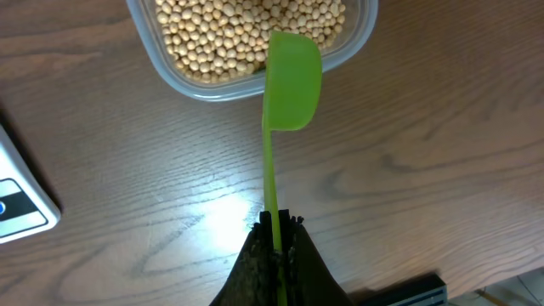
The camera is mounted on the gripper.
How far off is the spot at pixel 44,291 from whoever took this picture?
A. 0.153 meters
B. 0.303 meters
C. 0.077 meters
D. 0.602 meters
B

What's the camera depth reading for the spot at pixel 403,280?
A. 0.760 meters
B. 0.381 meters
B

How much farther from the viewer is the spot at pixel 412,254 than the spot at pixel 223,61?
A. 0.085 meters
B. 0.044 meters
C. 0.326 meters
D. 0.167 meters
D

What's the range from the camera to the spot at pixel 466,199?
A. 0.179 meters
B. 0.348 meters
B

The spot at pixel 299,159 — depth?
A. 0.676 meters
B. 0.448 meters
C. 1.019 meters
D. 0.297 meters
D

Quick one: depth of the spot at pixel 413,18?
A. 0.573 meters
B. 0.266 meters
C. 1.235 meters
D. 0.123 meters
B

